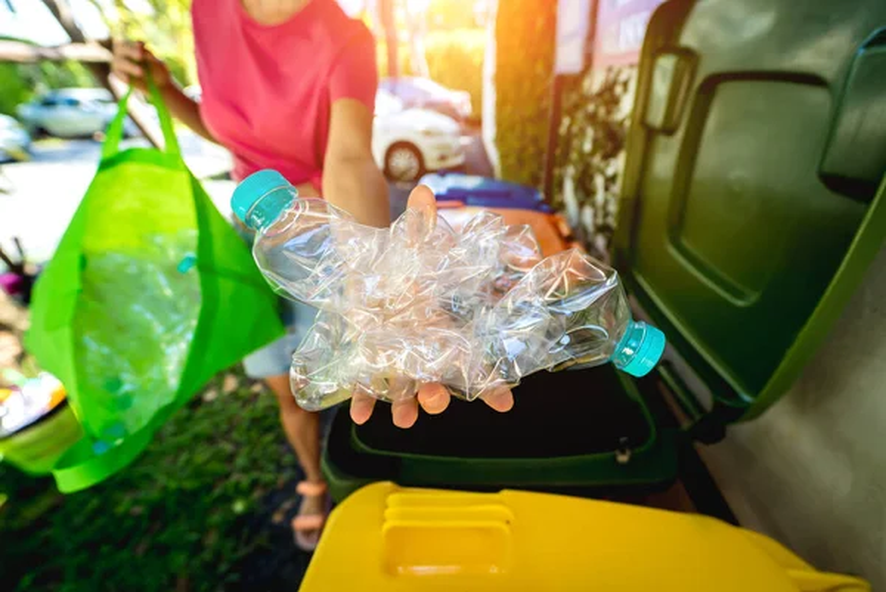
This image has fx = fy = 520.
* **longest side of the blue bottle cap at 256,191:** 2.8 cm
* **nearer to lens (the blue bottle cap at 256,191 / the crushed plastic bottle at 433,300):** the blue bottle cap
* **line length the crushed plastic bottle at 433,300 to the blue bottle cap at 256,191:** 10.7 cm
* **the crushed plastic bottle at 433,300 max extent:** 23.4 cm
